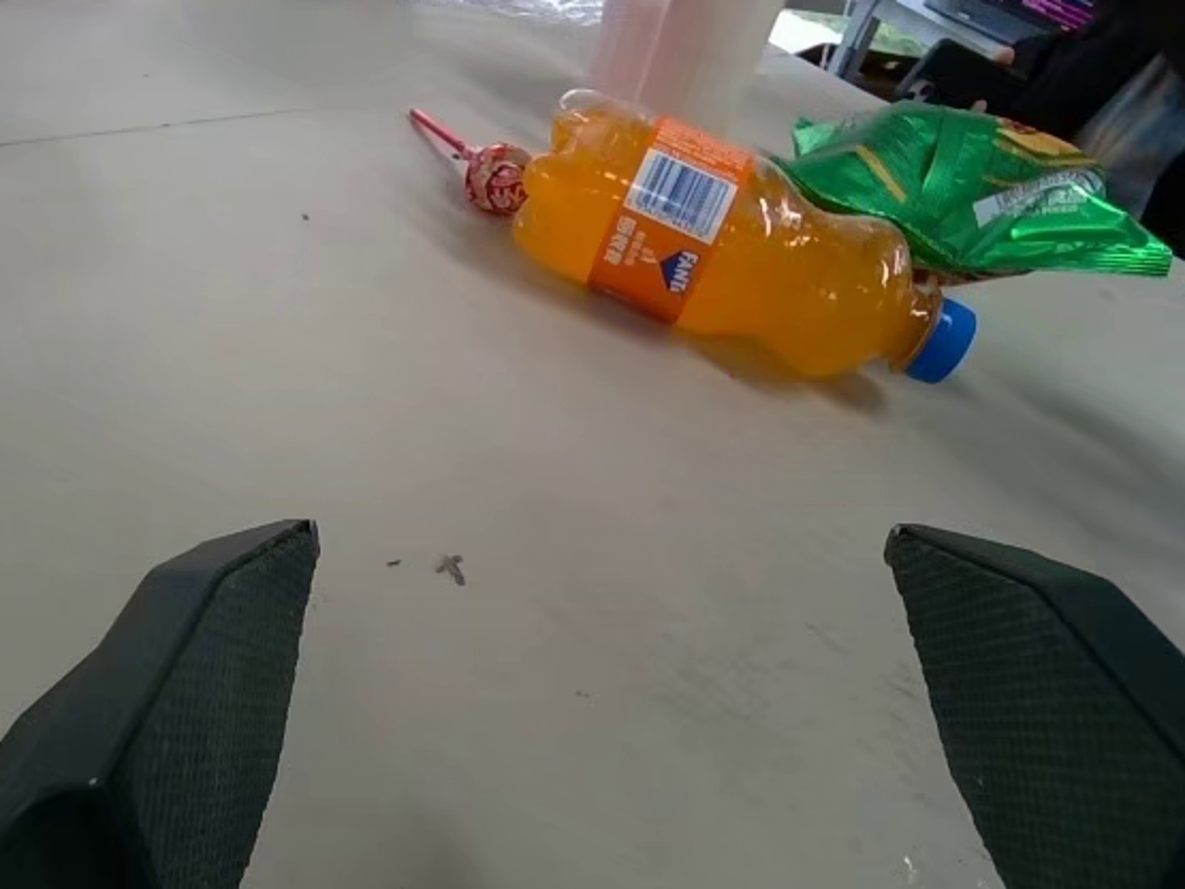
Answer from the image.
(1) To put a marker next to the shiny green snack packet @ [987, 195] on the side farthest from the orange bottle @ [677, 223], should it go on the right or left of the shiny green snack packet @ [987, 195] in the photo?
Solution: Right.
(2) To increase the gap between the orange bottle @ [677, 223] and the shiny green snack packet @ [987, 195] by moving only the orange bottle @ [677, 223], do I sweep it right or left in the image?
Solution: Left.
